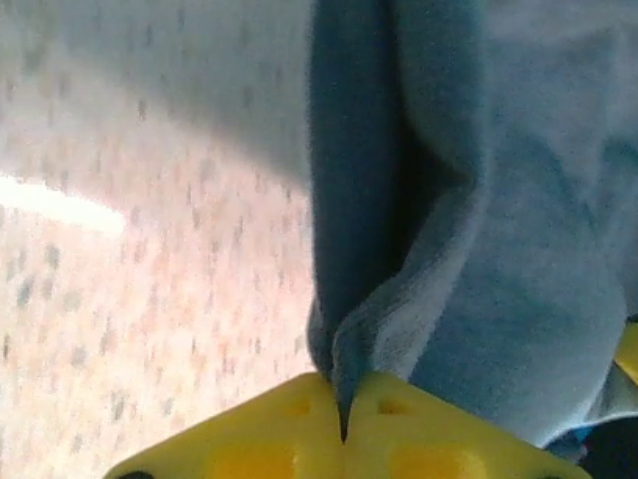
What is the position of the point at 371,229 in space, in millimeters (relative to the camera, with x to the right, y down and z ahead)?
(12, -2, 139)

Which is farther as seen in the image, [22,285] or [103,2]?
[22,285]

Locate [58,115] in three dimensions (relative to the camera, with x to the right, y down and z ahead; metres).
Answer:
(-0.049, -0.024, 0.115)

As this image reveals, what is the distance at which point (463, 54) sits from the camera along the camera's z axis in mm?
128

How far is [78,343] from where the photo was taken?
15.4cm

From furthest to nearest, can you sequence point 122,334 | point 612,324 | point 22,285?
point 612,324, point 122,334, point 22,285

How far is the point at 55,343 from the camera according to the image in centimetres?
15.0

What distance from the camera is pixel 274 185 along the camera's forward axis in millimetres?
160

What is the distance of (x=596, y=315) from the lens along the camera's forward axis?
21.1 cm

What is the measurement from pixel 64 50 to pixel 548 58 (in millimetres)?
138

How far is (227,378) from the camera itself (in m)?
0.202

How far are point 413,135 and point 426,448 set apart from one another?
83 mm

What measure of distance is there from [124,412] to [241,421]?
4.63 inches

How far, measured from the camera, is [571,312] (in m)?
0.204

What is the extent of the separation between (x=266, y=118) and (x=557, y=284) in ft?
0.380

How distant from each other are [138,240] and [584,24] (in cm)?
14.6

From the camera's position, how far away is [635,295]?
258 millimetres

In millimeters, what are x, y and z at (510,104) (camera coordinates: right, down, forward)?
(58, -41, 179)

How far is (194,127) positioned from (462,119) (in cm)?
5.9

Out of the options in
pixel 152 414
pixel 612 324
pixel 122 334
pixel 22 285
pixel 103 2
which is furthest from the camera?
pixel 612 324

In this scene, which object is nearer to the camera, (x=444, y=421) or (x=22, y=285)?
(x=444, y=421)

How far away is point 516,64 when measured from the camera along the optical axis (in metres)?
0.174
